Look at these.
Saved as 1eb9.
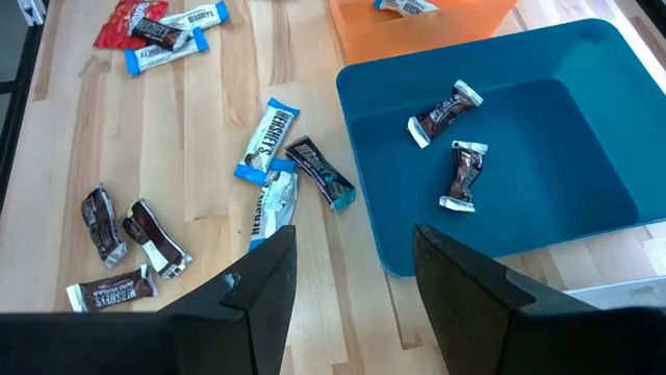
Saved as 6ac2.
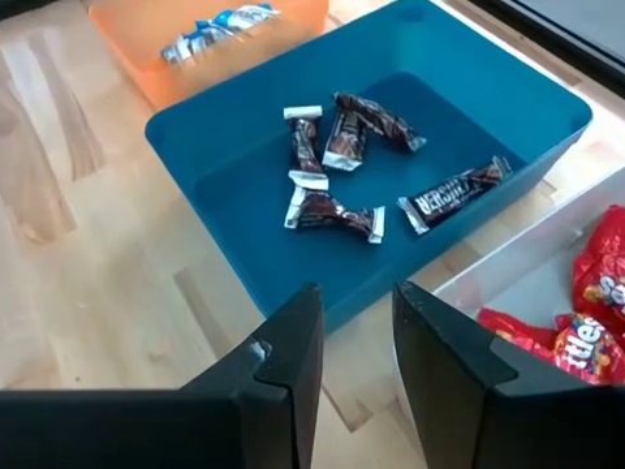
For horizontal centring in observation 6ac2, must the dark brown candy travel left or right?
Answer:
left
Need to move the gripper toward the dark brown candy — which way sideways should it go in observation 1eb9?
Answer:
left
